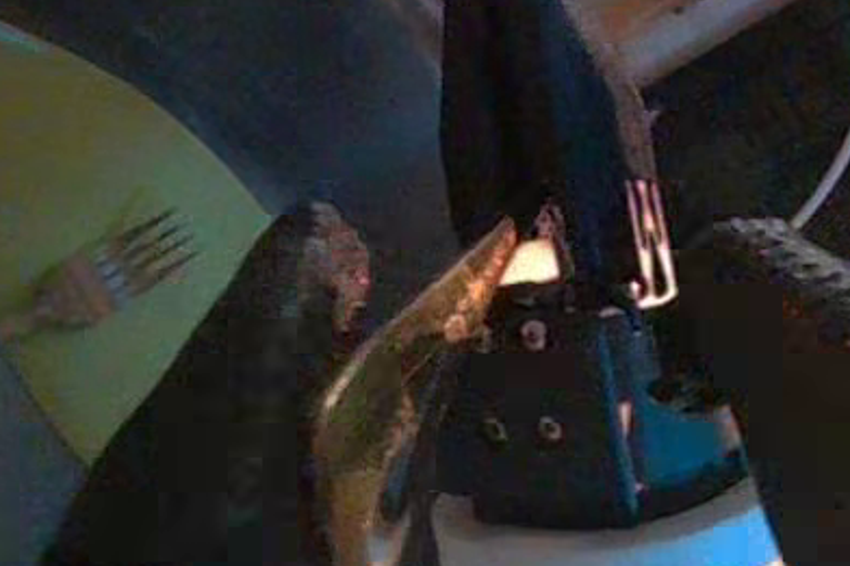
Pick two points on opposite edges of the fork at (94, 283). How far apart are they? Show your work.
Real size ≈ 2.8 cm
Edges: (75, 252), (113, 313)
Size in pixels = √((113 - 75)² + (313 - 252)²) = 72 px
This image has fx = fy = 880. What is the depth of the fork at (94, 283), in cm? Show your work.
Distance from the camera = focal length · real size / size in pixels = 880 · 2.8 / 72 = 34.2 cm
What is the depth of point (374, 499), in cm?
8.0
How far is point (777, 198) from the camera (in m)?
0.605
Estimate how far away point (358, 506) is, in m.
0.077
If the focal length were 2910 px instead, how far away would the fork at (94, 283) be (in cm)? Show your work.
Distance from the camera = focal length · real size / size in pixels = 2910 · 2.8 / 72 = 113.2 cm
